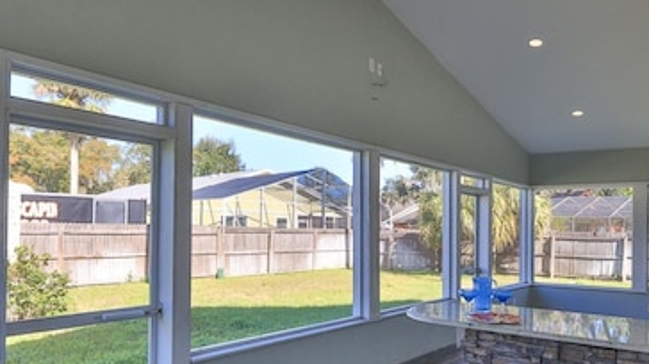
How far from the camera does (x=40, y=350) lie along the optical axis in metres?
2.89

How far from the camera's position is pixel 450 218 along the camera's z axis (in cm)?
618

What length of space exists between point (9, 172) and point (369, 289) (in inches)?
123

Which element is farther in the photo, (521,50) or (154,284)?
(521,50)

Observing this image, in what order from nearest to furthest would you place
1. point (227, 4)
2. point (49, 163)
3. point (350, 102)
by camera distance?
point (49, 163)
point (227, 4)
point (350, 102)

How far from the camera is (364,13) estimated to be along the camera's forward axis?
4.90 metres

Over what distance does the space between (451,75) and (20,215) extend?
4.71m

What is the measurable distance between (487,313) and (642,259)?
5372 millimetres

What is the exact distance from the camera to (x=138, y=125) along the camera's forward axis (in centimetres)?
327

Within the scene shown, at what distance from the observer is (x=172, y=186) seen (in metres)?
3.39

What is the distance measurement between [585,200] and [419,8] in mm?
4493

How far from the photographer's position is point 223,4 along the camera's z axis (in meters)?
3.75

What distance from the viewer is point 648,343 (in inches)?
92.8

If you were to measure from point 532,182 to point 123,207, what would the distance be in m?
6.58

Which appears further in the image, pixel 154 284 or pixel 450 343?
pixel 450 343

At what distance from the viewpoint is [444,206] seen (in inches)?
244

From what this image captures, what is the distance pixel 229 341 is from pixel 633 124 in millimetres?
5846

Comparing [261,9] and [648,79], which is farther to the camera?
[648,79]

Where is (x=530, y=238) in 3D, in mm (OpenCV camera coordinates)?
(3349, 916, 8027)

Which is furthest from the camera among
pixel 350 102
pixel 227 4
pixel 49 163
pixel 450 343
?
pixel 450 343

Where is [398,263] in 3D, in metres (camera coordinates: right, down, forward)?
(0.80, 0.88, 5.39)

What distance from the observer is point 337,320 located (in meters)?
4.65

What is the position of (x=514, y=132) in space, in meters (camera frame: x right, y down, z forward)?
(2.78, -0.70, 7.37)
